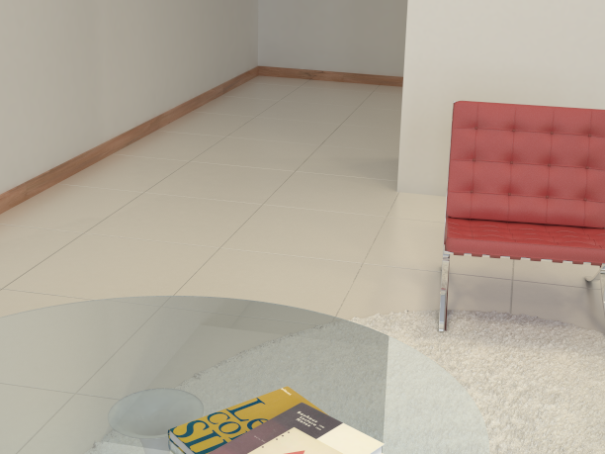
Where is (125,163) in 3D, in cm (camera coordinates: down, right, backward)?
(-40, -111, -562)

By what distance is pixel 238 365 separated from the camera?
2.35 m

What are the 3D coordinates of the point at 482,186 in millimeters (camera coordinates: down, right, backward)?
(-173, 775, -3707)

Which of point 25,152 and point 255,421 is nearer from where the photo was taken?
point 255,421

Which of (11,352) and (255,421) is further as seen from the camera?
(11,352)

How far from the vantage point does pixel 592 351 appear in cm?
329

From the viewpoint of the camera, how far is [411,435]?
2043mm

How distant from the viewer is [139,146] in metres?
6.02

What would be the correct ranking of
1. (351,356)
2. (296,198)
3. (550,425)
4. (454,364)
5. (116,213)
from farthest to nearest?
(296,198) > (116,213) > (454,364) > (550,425) > (351,356)

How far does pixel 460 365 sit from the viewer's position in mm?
3177

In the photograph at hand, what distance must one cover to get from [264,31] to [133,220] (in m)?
4.43

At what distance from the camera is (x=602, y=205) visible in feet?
12.0

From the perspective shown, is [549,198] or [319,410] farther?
[549,198]

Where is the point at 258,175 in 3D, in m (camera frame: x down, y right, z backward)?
(-0.32, -0.27, -5.44)

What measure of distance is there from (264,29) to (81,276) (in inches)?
204

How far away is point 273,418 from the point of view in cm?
201

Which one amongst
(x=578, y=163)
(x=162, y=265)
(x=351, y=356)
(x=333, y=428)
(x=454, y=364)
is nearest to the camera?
(x=333, y=428)

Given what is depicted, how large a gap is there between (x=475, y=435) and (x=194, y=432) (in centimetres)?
65

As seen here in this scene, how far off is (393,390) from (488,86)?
9.81 feet

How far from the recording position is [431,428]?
2070 millimetres

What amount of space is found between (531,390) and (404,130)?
2336 millimetres

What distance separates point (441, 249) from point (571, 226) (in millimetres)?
786

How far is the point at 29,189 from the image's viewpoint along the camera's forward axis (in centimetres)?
491
